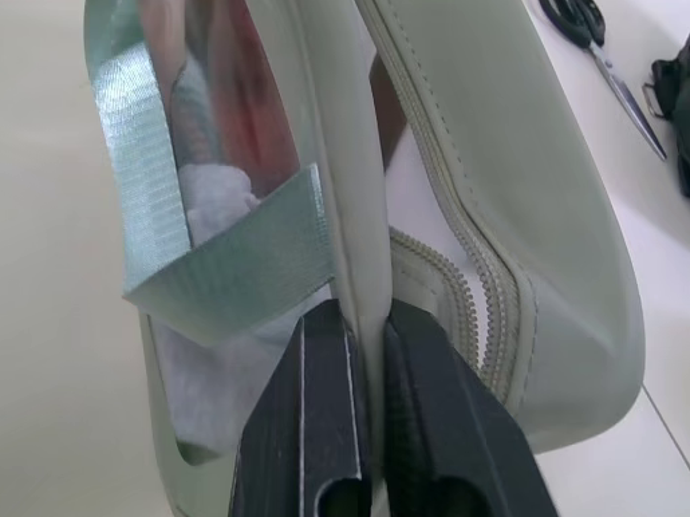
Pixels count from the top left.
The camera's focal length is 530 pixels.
Can you tell me which is farther away, pixel (204, 334) or pixel (422, 403)?
A. pixel (422, 403)
B. pixel (204, 334)
B. pixel (204, 334)
Can you tell me which is farther away, pixel (430, 405) or pixel (460, 277)?
A. pixel (460, 277)
B. pixel (430, 405)
A. pixel (460, 277)
Can you tell me which is farther away, pixel (420, 40) or pixel (316, 162)?
A. pixel (420, 40)
B. pixel (316, 162)
A. pixel (420, 40)
